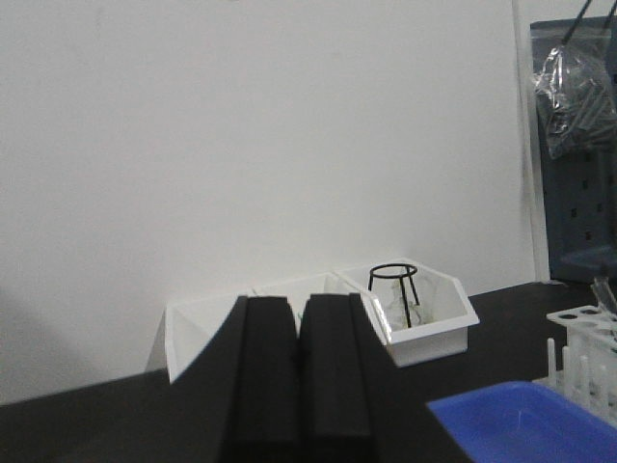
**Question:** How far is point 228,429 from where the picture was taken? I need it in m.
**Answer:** 0.071 m

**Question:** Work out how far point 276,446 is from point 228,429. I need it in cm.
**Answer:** 0.8 cm

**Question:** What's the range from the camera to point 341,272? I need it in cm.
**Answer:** 93.0 cm

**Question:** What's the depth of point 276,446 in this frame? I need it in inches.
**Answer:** 2.9 in

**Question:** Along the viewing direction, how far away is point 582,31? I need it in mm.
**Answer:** 995 mm

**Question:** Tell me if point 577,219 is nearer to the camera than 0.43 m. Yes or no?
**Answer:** no

